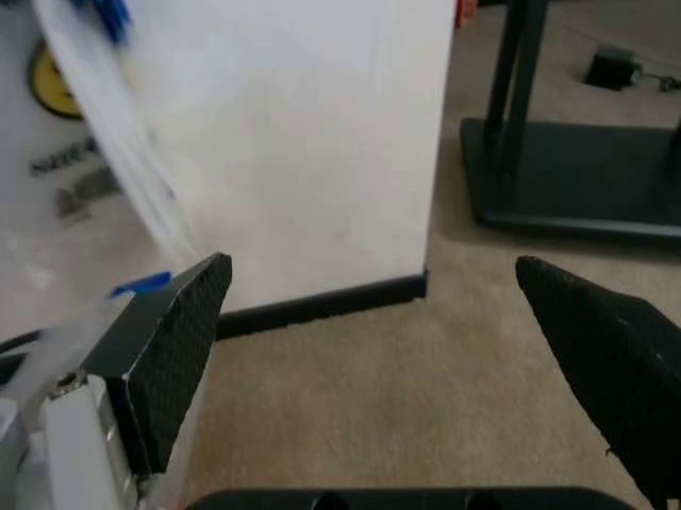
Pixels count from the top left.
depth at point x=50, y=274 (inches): 22
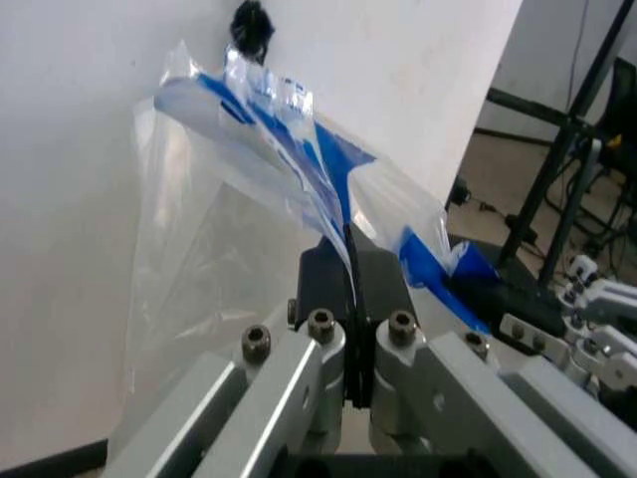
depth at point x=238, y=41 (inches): 15
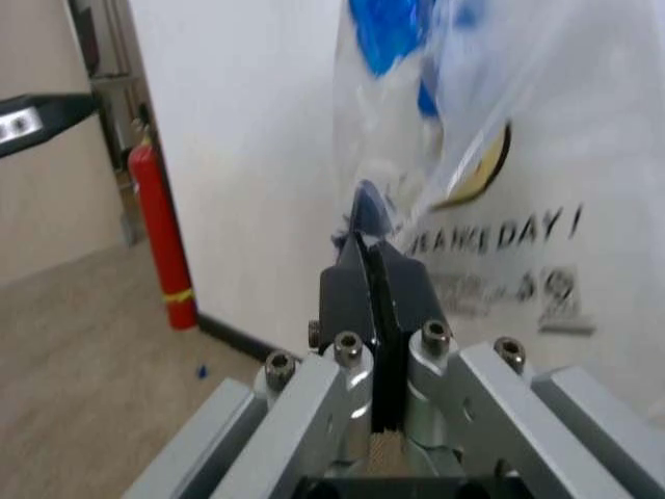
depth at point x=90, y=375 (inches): 36
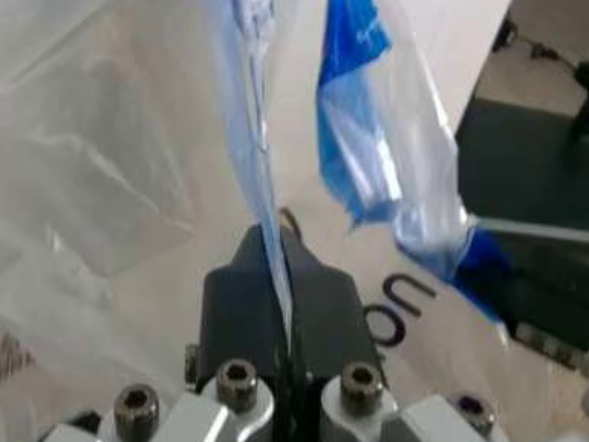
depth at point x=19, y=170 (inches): 14
